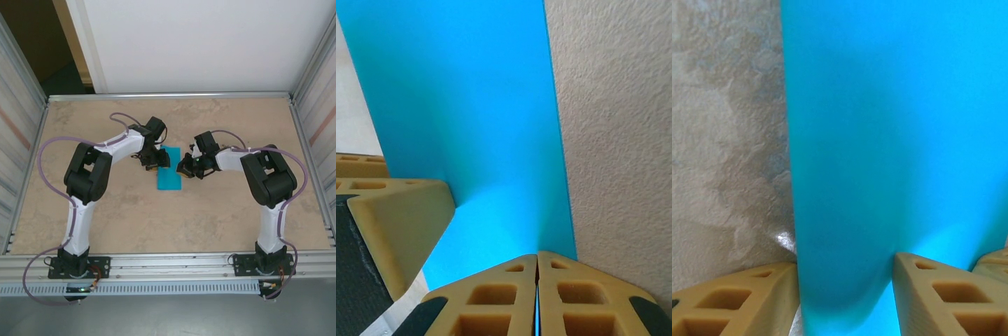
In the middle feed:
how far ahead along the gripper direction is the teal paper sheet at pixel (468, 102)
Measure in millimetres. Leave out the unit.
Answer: 20
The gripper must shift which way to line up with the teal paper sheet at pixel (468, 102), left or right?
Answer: left
